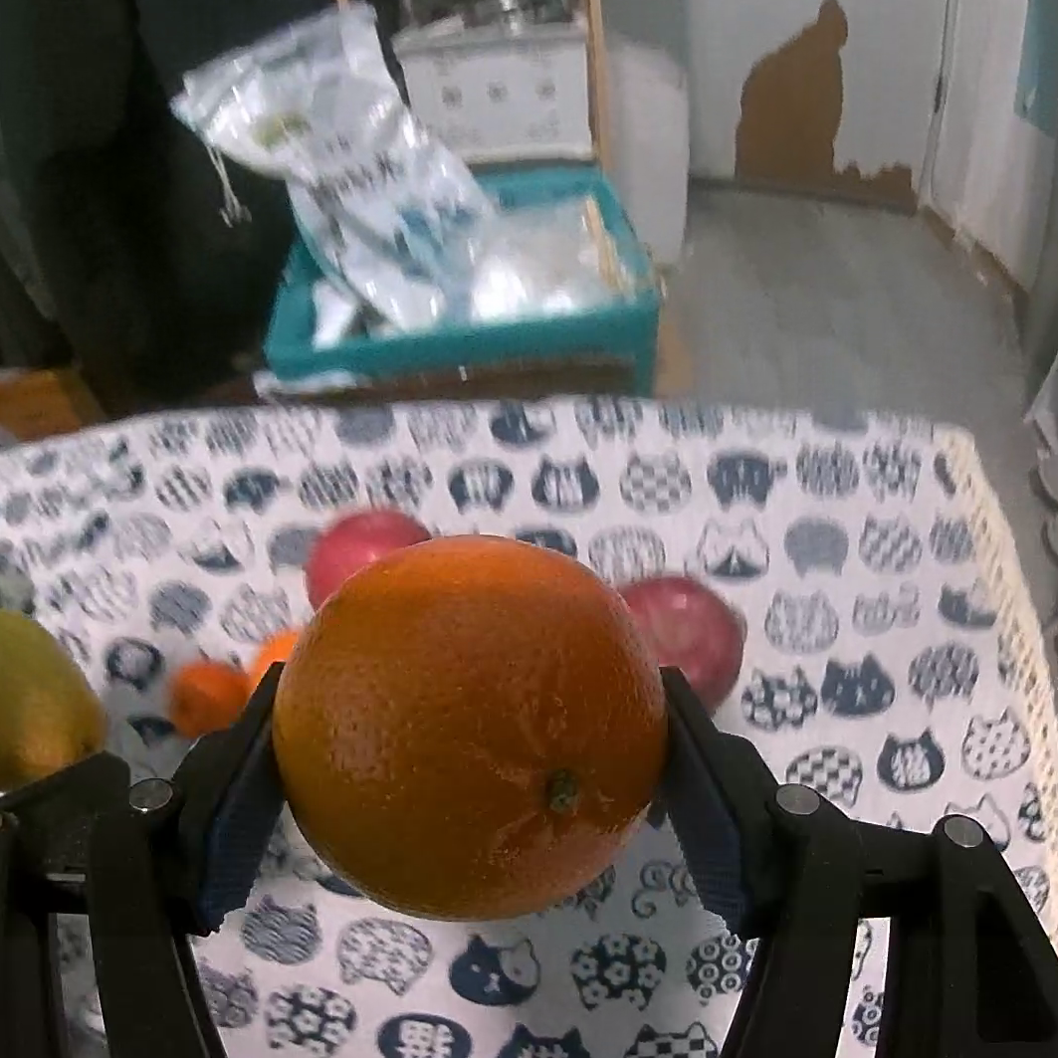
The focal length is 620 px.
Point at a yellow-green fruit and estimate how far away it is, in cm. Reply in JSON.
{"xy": [10, 711], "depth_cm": 13.9}
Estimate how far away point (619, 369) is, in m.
0.53
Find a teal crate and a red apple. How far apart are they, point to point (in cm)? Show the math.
Teal crate: at (624, 328), depth ≈ 49.4 cm
Red apple: at (363, 535), depth ≈ 29.2 cm
Difference across the image ≈ 24.8 cm
Depth difference = 49.4 − 29.2 = 20.2 cm
Total distance = √(difference across the image² + depth difference²) = √(24.8² + 20.2²) = 32.0 cm
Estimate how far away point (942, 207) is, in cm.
114.3
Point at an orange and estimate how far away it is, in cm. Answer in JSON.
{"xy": [469, 715], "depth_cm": 7.8}
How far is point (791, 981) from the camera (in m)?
0.04
